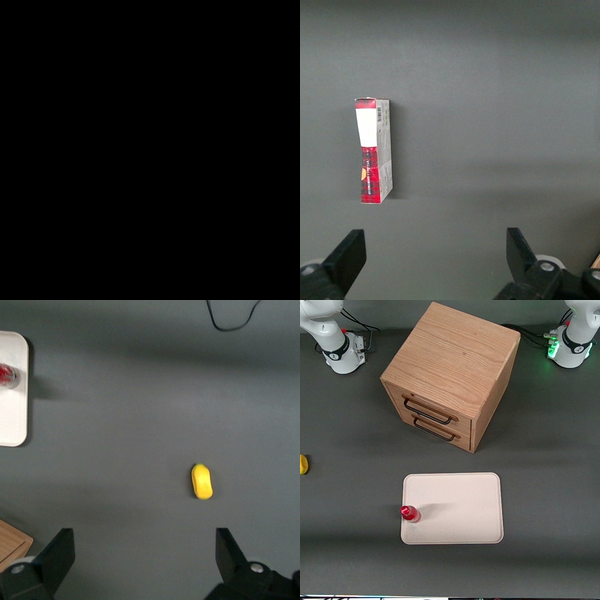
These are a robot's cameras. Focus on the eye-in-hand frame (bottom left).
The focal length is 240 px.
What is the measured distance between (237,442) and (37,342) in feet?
1.79

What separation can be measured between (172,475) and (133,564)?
0.850 feet

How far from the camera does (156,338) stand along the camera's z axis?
0.57 m

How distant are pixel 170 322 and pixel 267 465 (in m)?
0.43

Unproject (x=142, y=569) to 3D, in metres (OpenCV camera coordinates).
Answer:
(-0.019, 0.318, 0.640)

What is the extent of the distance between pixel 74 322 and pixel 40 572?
602 millimetres

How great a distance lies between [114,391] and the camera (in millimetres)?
590

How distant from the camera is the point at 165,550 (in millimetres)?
634

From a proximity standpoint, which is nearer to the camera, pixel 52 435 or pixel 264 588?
pixel 264 588

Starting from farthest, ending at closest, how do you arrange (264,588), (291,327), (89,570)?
(89,570), (291,327), (264,588)

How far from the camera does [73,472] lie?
613 mm

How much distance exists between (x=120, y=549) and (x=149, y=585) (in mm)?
129

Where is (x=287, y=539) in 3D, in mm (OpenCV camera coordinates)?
(368, 241, 630)

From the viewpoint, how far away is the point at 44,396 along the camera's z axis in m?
0.59

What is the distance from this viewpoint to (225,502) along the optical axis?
0.62 meters

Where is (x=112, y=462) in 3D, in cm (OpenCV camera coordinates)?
(-9.5, 3.2, 60.9)

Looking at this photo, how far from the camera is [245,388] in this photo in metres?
0.59

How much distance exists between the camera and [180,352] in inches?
22.78

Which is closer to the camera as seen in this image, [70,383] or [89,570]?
[70,383]

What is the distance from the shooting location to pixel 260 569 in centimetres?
9.1

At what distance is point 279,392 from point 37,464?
632 millimetres

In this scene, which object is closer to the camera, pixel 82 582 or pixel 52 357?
pixel 52 357

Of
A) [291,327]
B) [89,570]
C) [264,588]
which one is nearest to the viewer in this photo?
[264,588]
